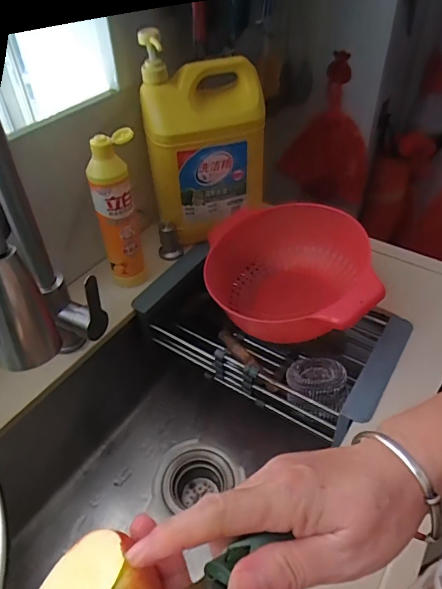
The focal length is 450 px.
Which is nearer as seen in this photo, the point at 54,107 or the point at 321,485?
the point at 321,485

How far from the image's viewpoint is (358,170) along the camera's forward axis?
118.3cm

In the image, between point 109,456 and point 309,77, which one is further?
point 309,77

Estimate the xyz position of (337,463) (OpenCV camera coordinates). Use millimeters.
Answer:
(61, 88, 233)

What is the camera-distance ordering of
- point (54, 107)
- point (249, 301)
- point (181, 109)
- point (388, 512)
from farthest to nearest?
point (54, 107)
point (249, 301)
point (181, 109)
point (388, 512)

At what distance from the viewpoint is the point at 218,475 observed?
0.711 meters

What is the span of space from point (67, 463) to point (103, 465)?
0.215 feet

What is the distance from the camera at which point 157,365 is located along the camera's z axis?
0.767 meters

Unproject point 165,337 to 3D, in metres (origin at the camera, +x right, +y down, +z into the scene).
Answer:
(-0.087, 0.068, 0.699)

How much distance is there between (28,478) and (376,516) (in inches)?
26.10

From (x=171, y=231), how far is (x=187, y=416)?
31.8 cm

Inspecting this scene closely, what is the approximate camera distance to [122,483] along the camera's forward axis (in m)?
0.696

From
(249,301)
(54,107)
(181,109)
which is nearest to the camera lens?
(181,109)

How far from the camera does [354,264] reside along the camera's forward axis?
645mm

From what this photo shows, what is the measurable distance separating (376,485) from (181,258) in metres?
0.587

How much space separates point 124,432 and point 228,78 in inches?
22.93

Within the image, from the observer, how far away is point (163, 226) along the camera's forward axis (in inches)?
28.44

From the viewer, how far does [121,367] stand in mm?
754

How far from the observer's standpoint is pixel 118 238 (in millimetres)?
638

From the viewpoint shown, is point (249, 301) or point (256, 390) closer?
point (256, 390)

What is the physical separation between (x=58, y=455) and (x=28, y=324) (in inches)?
18.63

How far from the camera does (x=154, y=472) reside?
70.0 centimetres

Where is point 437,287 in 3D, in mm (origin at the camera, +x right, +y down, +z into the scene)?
(354, -12, 729)
